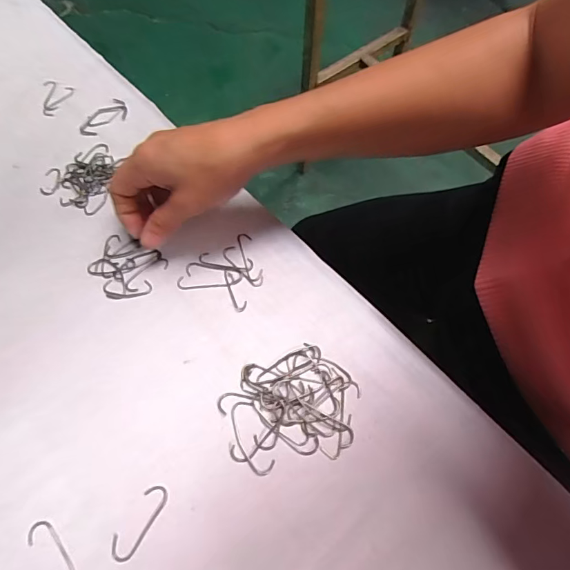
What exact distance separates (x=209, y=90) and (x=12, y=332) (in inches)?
53.96

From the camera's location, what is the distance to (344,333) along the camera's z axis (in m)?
0.318

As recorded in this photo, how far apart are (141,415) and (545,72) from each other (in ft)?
1.117

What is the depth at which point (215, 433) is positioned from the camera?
292 mm

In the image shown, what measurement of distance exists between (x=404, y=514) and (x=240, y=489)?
104 millimetres

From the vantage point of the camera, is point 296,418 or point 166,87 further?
point 166,87

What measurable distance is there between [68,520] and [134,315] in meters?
0.133

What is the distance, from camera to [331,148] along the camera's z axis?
0.290m

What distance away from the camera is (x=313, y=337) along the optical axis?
1.044 feet

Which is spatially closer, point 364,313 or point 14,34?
point 364,313

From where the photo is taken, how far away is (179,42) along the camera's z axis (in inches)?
61.90

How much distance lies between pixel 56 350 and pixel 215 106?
1291 mm

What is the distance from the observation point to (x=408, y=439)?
0.289 meters

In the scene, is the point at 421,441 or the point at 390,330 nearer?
the point at 421,441

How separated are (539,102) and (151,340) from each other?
0.310 meters

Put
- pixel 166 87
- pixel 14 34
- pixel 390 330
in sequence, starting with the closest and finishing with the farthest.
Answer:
1. pixel 390 330
2. pixel 14 34
3. pixel 166 87

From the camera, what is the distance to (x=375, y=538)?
0.265m

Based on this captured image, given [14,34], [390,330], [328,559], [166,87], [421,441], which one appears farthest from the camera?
[166,87]

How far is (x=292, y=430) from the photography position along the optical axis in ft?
0.962

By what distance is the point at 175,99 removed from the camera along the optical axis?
1.388 meters

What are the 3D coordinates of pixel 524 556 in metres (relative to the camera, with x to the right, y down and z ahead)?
(0.148, 0.167, 0.263)

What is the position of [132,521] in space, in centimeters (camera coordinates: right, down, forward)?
(-9.2, 14.3, 27.1)

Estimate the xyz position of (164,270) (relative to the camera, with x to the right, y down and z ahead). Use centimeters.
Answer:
(-9.4, -1.1, 34.3)
